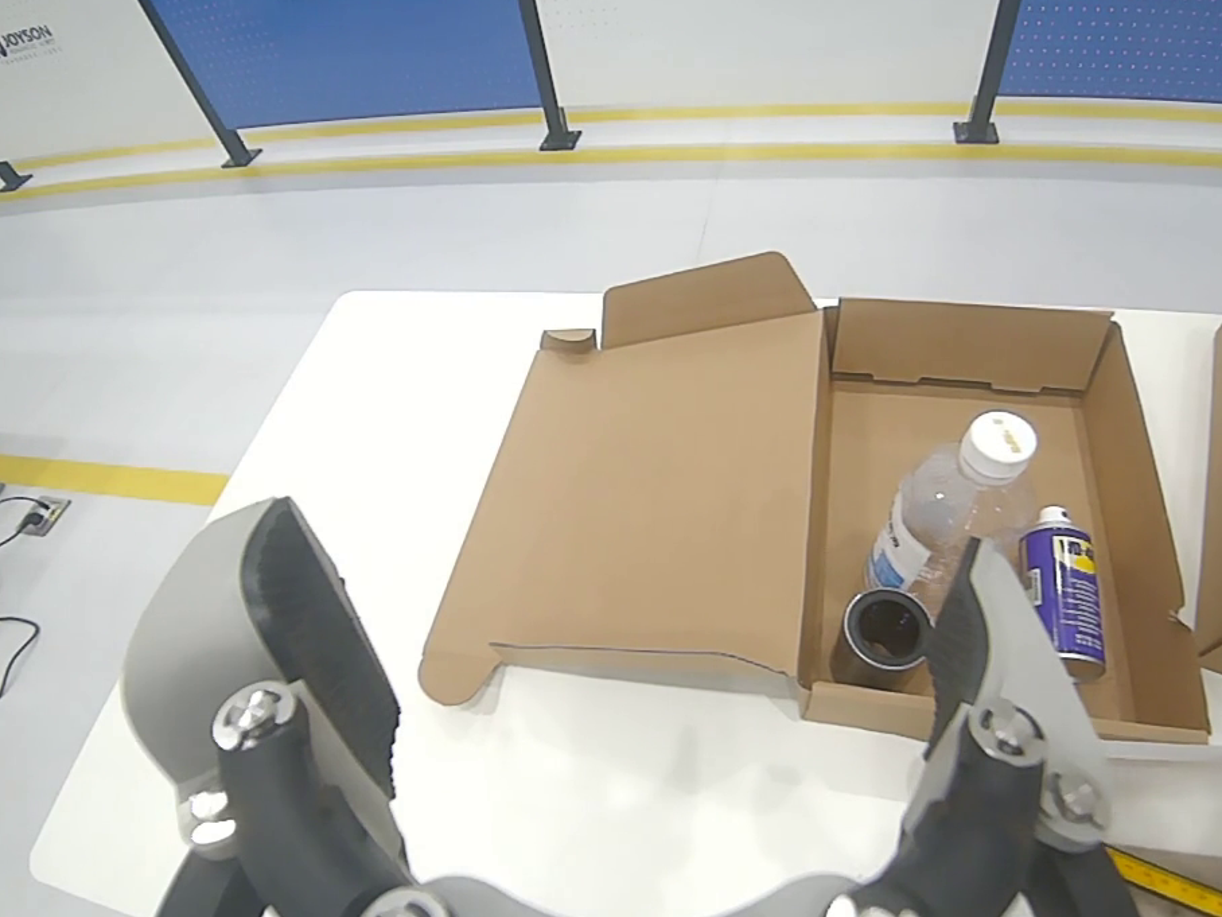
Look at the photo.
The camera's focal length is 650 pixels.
**gripper aperture needed for the white cap located at [1001, 440]?**
29 mm

**How far from the camera would you say the blue spray can located at [1061, 568] is?**
399 mm

